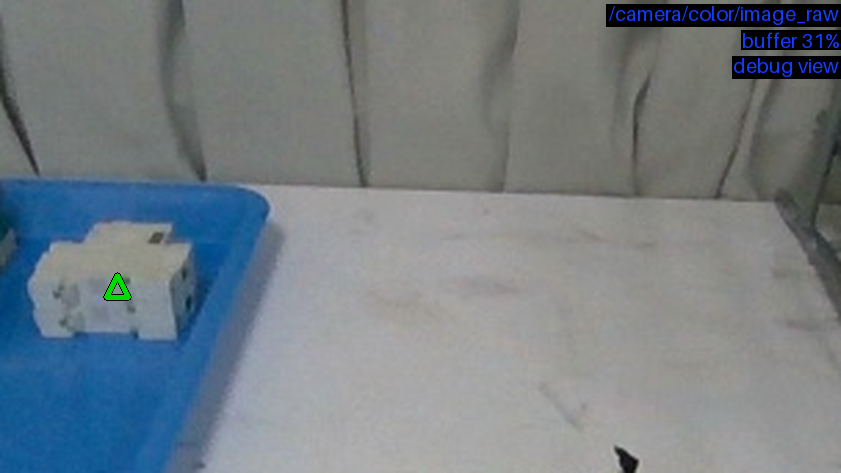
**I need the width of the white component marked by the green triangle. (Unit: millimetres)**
84 mm or so.

